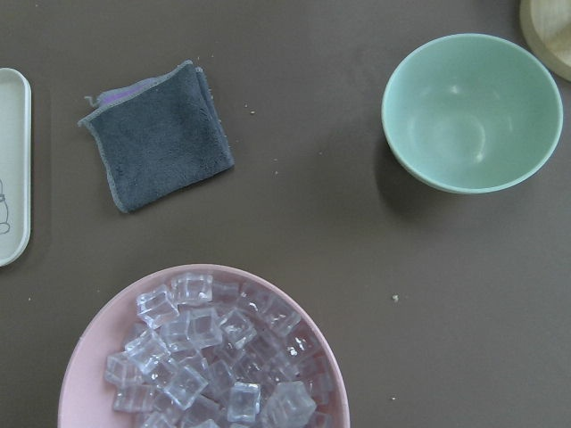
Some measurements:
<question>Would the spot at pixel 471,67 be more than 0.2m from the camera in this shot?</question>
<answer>yes</answer>
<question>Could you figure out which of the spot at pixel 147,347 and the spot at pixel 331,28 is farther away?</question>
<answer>the spot at pixel 331,28</answer>
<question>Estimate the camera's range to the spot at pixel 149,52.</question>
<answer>0.446m</answer>
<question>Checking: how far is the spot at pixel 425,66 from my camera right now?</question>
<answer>0.350m</answer>
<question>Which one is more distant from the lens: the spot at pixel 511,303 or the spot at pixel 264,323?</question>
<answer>the spot at pixel 511,303</answer>
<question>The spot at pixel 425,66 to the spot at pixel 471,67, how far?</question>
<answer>0.040m</answer>
